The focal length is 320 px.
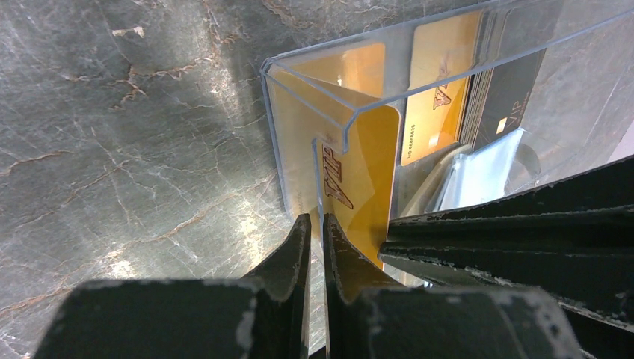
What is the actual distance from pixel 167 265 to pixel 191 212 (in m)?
0.033

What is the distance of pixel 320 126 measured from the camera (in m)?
0.117

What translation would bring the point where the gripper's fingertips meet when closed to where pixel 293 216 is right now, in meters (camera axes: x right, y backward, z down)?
(-0.015, -0.042, 0.003)

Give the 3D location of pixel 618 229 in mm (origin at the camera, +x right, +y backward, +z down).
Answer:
(73, -80, 12)

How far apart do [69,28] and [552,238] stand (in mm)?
151

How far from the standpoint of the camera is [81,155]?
11.4 cm

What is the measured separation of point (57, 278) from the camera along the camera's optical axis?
132mm

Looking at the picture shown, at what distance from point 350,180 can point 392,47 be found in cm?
8.6

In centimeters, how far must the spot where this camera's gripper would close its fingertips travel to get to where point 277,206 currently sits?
3.8

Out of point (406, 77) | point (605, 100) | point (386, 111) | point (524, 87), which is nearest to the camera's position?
point (386, 111)

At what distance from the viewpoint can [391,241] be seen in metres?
0.128

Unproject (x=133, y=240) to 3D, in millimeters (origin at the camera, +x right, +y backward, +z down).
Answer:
(-84, -142, 26)

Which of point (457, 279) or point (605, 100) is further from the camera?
point (605, 100)

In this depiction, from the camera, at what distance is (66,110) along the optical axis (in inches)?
4.14

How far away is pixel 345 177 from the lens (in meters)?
0.119

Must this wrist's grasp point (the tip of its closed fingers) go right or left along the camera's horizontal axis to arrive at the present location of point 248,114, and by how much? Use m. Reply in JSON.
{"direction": "left", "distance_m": 0.030}

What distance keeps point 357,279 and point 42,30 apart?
0.368ft

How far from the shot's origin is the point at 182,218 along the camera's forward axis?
0.151 meters

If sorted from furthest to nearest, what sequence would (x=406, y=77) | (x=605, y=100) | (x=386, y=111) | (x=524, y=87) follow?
1. (x=605, y=100)
2. (x=524, y=87)
3. (x=406, y=77)
4. (x=386, y=111)

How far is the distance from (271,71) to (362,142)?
0.180 feet

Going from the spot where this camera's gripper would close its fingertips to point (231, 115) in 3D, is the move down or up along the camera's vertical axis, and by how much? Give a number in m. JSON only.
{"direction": "up", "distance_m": 0.046}

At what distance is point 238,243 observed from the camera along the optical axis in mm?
178

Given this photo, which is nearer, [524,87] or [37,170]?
[37,170]

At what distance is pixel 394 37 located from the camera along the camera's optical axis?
0.162 meters

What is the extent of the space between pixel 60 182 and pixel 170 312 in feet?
0.378

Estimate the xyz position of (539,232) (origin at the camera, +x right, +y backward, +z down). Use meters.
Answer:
(0.061, -0.090, 0.014)

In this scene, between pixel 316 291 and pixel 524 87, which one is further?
pixel 524 87
